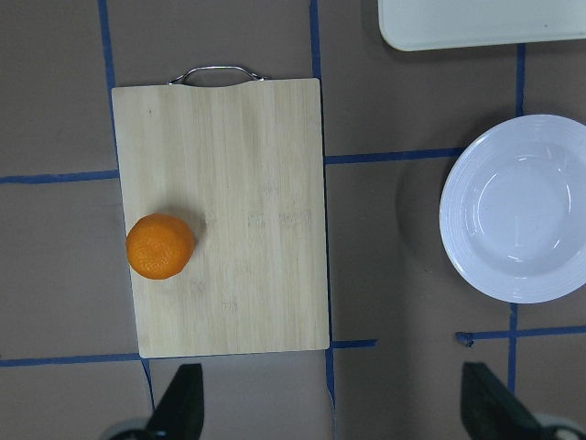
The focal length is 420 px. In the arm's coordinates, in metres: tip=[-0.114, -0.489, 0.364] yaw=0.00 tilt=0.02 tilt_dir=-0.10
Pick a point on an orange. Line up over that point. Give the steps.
Orange: pixel (160, 246)
Where the gripper would land: (303, 234)
Error right in the image ≈ -0.153 m
Error up in the image ≈ 0.002 m
Image right, in the arm's axes = (cos(yaw), sin(yaw)) = (cos(0.00), sin(0.00)) = (1.000, 0.000)
Image up, in the arm's axes = (-sin(yaw), cos(yaw)) = (0.000, 1.000)
Move = error right * image right + error up * image up = -0.153 * (1.000, 0.000) + 0.002 * (0.000, 1.000) = (-0.153, 0.002) m
Target = tip + move = (-0.114, -0.489) + (-0.153, 0.002) = (-0.267, -0.487) m
Distance to move = sqrt((-0.153)^2 + 0.002^2) = 0.153 m
Already lined up (within 0.02 m)? 0.153 >= 0.02, so no
